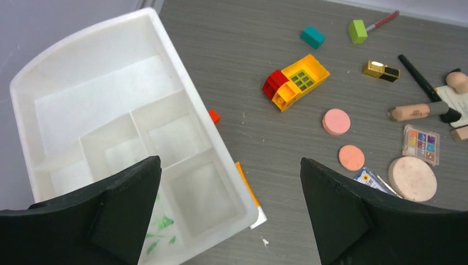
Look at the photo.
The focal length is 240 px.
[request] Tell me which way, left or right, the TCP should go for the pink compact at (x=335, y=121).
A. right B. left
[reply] A
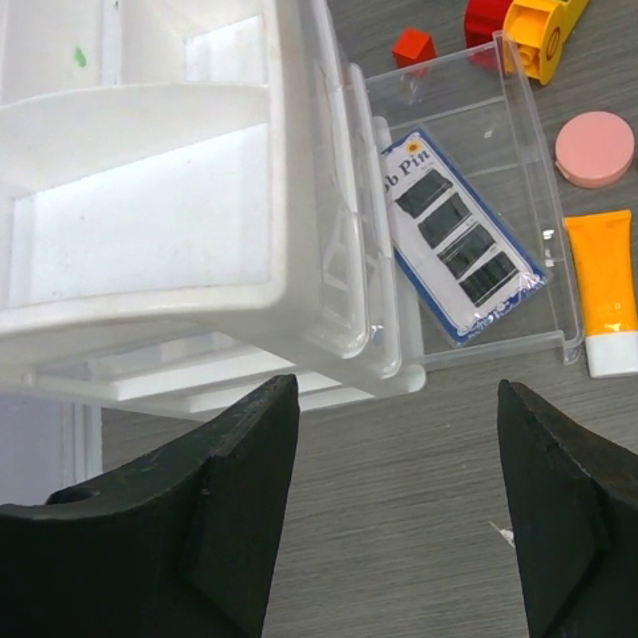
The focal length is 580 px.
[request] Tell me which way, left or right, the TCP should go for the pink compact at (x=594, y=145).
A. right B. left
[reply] A
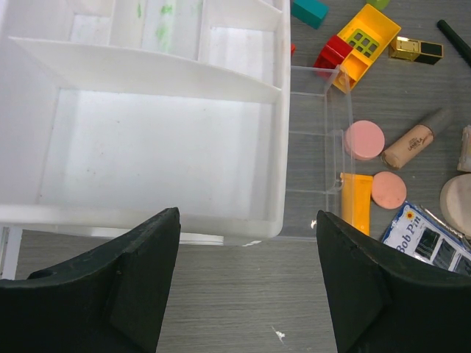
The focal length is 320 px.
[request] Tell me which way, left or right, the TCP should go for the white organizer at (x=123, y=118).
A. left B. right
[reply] A
